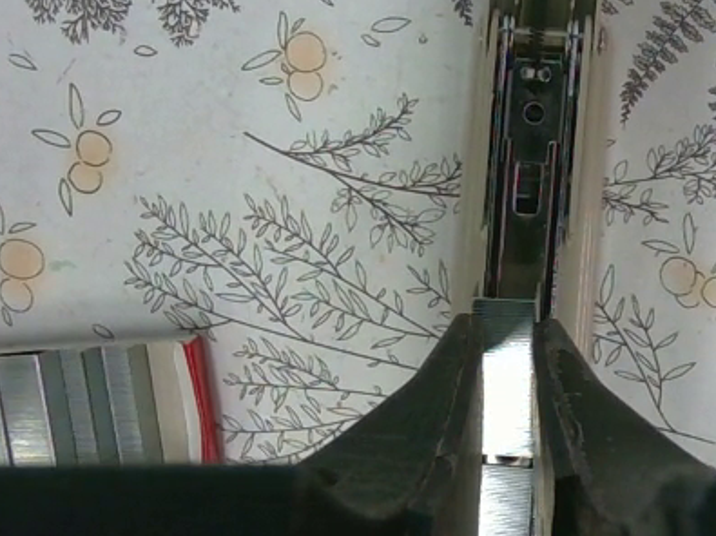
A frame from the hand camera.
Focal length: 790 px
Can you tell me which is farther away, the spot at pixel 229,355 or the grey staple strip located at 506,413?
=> The more distant is the spot at pixel 229,355.
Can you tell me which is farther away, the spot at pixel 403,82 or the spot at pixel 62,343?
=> The more distant is the spot at pixel 62,343.
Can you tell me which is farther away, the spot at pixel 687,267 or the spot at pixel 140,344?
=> The more distant is the spot at pixel 140,344.
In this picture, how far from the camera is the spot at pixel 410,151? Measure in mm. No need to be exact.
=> 191 mm, roughly.
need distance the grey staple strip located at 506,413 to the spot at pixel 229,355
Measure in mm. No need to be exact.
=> Roughly 83 mm in a straight line.
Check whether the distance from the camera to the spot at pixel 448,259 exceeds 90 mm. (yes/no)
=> yes
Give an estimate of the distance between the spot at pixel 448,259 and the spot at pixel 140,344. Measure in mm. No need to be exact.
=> Roughly 84 mm.
